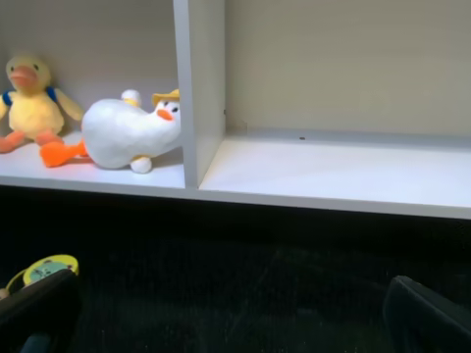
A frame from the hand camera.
After a horizontal flip of the image, would the white plush duck @ <129, 133> sit on the right side of the yellow plush duck @ <32, 102>?
(A) yes (B) no
(B) no

If someone meant to list the yellow plush duck @ <32, 102> and the white plush duck @ <129, 133> from right to left but mistakenly went left to right, which would they name first, the yellow plush duck @ <32, 102> or the white plush duck @ <129, 133>?
(A) the yellow plush duck (B) the white plush duck
(A) the yellow plush duck

